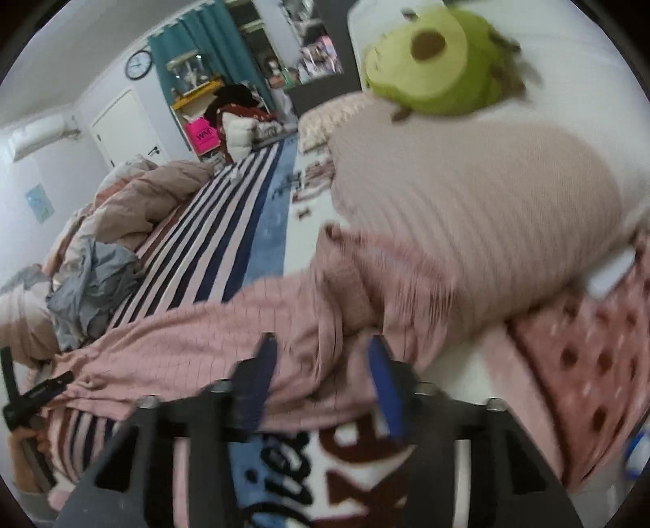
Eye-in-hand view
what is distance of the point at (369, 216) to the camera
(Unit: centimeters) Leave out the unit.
24.5
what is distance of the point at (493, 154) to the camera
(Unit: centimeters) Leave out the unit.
16.7
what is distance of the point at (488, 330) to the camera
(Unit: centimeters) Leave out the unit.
15.6
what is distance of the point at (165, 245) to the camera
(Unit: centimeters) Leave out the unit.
64.4
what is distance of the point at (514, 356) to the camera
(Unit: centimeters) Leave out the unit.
13.2
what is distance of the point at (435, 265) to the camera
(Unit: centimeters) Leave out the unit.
15.4
